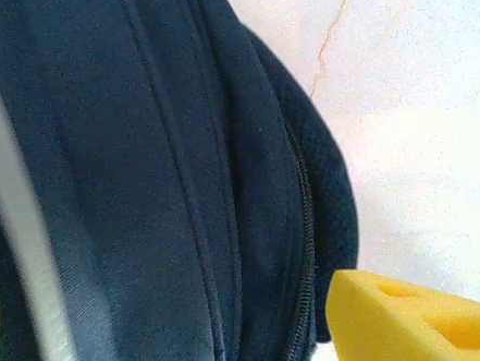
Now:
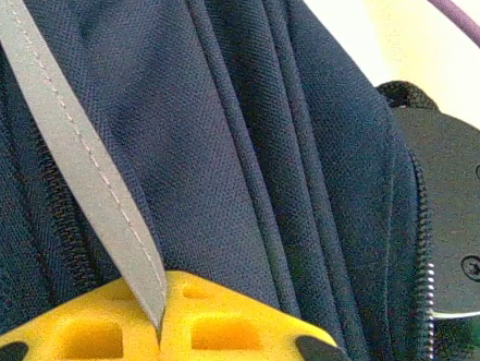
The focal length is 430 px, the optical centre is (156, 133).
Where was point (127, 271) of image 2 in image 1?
moved
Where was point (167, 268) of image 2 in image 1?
moved
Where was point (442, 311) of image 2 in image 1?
out of view
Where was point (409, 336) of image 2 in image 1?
on the gripper
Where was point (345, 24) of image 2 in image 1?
out of view
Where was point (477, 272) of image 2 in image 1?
out of view
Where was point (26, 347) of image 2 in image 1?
on the gripper
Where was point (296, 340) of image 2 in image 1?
on the gripper
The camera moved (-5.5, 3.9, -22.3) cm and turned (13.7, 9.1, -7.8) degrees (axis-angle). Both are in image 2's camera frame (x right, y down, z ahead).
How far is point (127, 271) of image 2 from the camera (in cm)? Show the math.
In image 1: it moved, so can't triangulate
Depth: about 7.2 cm
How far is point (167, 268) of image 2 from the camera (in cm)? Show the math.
In image 1: it moved, so can't triangulate
Depth: about 9.0 cm
